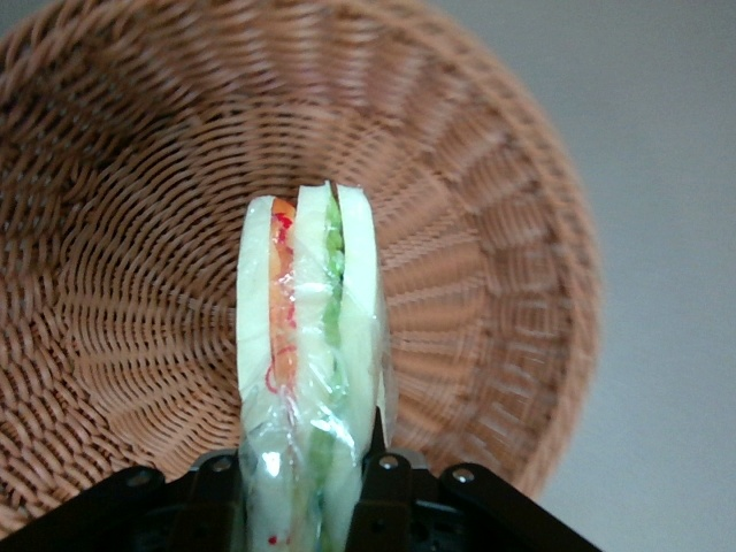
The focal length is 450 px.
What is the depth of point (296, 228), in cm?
13.7
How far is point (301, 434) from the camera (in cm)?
11.8
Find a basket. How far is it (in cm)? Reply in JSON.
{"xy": [152, 115], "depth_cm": 20.4}
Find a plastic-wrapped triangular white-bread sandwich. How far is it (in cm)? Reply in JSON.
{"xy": [311, 321], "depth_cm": 12.7}
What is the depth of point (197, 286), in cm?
22.4
